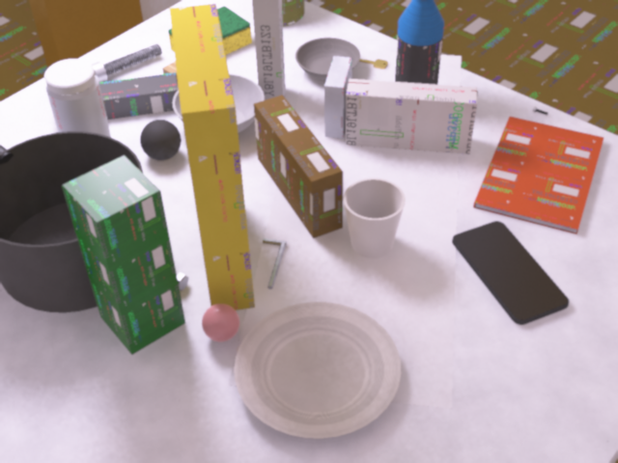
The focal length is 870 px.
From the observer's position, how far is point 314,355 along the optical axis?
96.8 centimetres

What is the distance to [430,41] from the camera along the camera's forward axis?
1207 millimetres

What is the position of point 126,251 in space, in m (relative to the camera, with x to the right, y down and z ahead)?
(-0.184, 0.020, 0.877)

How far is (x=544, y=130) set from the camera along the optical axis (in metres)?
1.231

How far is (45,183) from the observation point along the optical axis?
3.673ft

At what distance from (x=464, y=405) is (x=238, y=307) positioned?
0.281 meters

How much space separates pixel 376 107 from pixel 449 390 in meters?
0.420

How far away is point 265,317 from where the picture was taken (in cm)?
99.2

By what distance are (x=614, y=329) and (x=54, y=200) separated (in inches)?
28.12

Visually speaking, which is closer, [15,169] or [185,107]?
[185,107]

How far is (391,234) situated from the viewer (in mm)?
1050

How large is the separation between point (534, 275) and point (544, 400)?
6.80 inches

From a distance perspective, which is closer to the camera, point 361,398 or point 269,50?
point 361,398

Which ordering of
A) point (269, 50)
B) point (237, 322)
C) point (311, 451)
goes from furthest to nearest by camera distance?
point (269, 50)
point (237, 322)
point (311, 451)

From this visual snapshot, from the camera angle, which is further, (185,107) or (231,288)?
(231,288)

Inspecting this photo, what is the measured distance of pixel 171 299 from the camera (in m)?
0.967

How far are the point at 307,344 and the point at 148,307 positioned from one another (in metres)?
0.182

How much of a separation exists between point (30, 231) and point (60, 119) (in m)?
0.154

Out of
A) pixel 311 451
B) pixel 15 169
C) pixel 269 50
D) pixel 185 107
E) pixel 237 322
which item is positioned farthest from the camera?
pixel 269 50

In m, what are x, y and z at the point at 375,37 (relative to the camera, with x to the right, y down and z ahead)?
(0.108, -0.319, 1.426)

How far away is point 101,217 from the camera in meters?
0.835

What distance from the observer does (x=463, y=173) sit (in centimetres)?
118.5

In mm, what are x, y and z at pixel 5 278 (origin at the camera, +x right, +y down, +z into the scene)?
(-353, 54, 1011)
